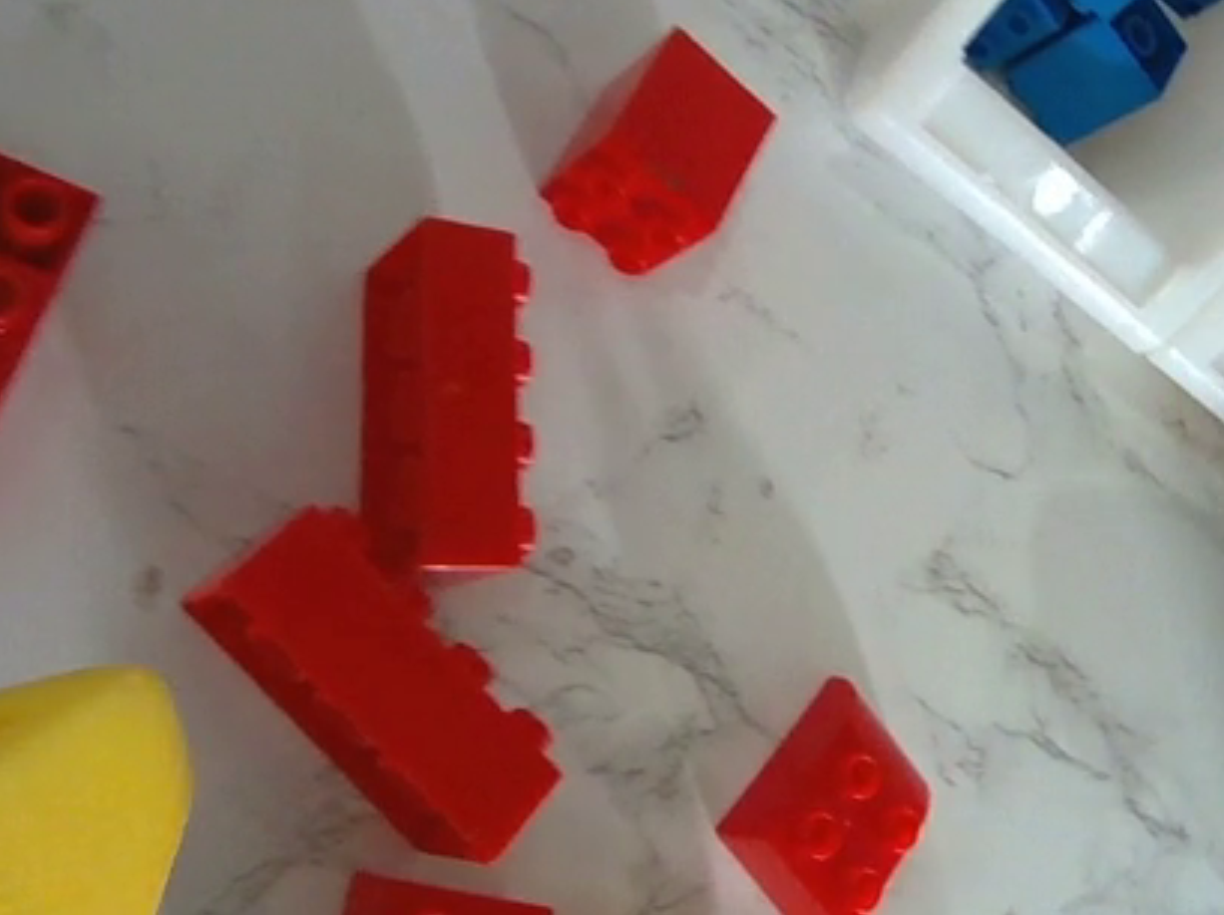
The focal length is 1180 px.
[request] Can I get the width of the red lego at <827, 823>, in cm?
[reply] About 3.5 centimetres
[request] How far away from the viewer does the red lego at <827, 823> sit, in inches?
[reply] About 9.5 inches
